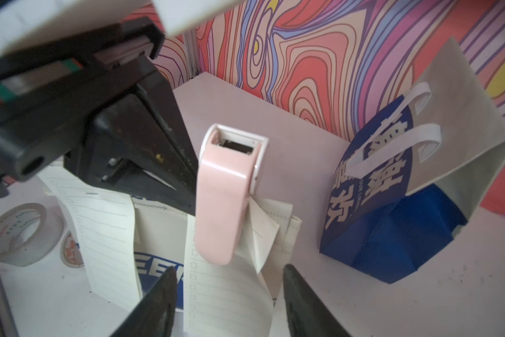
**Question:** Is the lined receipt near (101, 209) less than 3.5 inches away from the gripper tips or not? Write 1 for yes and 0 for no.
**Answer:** 0

